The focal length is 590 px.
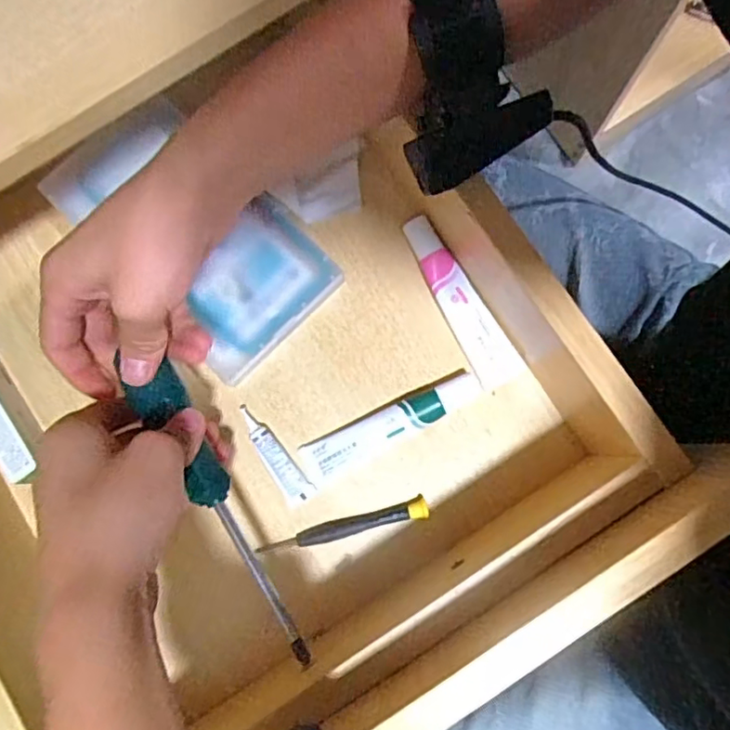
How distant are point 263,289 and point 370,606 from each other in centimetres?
21.3

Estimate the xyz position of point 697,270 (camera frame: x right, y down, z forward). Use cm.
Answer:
(27.0, -7.6, 47.9)

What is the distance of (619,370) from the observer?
11.77 inches

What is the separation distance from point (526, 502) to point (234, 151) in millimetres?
262

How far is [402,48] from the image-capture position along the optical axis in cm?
25.3

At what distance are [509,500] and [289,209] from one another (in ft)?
0.78

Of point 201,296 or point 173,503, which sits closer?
point 173,503

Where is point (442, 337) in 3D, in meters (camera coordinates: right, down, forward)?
(0.051, -0.018, 0.386)

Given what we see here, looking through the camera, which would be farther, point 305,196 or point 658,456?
point 305,196

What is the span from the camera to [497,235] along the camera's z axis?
310mm

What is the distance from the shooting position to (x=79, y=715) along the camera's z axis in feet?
0.61

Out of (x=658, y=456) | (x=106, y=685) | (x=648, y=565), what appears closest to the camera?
(x=106, y=685)

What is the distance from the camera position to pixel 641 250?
0.48m

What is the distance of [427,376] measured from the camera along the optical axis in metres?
0.38

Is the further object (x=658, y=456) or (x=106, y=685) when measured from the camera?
(x=658, y=456)

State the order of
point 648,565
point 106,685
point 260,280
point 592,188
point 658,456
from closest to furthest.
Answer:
point 106,685 < point 648,565 < point 658,456 < point 260,280 < point 592,188

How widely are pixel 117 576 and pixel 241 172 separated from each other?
0.18 metres

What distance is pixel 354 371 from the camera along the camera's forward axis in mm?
386

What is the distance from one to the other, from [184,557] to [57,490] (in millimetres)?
146

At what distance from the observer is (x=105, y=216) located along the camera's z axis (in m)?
0.28

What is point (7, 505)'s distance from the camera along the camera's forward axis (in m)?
0.37

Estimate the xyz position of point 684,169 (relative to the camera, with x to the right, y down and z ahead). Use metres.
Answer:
(0.541, -0.332, 1.004)

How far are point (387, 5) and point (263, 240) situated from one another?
0.594ft
